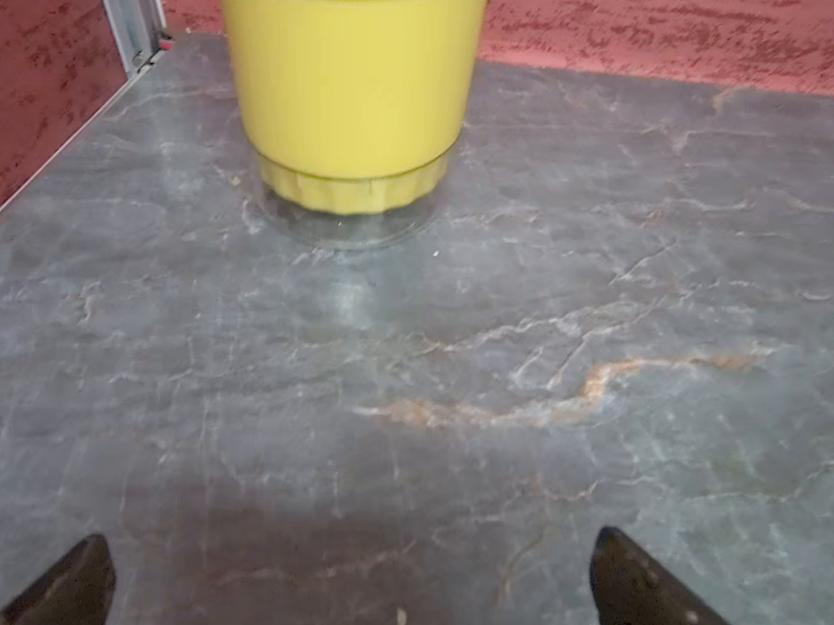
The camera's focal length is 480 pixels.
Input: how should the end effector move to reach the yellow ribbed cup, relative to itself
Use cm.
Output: 0.1 centimetres right, 8.6 centimetres up, 12.1 centimetres forward.
